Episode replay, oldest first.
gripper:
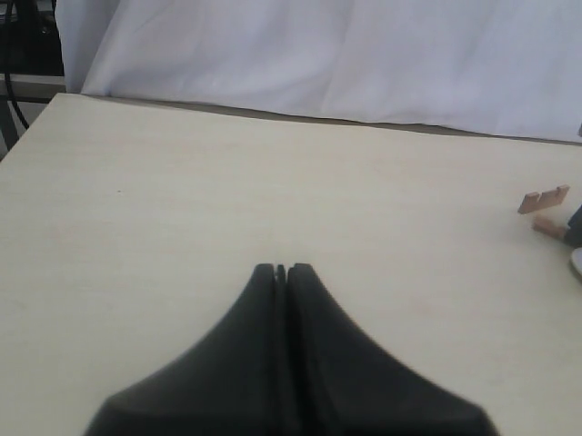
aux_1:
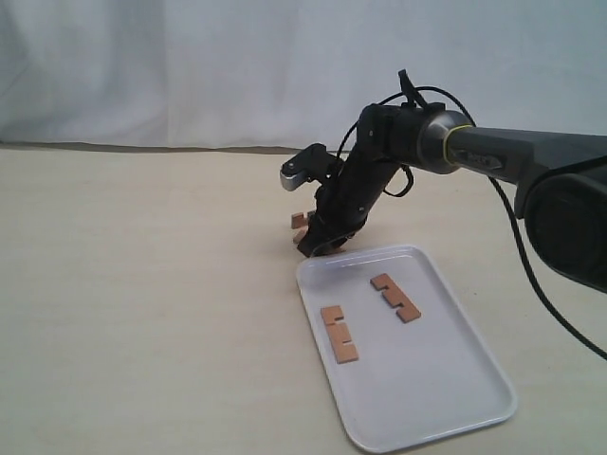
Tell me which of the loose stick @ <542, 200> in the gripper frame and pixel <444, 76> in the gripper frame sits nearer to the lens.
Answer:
loose stick @ <542, 200> in the gripper frame
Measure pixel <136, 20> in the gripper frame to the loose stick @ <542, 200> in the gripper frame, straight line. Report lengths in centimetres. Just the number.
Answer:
54.4
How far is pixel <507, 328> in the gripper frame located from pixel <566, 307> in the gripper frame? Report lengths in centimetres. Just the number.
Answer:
6.7
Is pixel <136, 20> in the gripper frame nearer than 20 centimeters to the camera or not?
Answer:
no
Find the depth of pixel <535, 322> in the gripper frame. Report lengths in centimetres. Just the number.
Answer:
36.5
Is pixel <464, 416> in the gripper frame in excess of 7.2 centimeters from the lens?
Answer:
no
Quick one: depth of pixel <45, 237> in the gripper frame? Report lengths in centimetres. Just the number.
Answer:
40.0
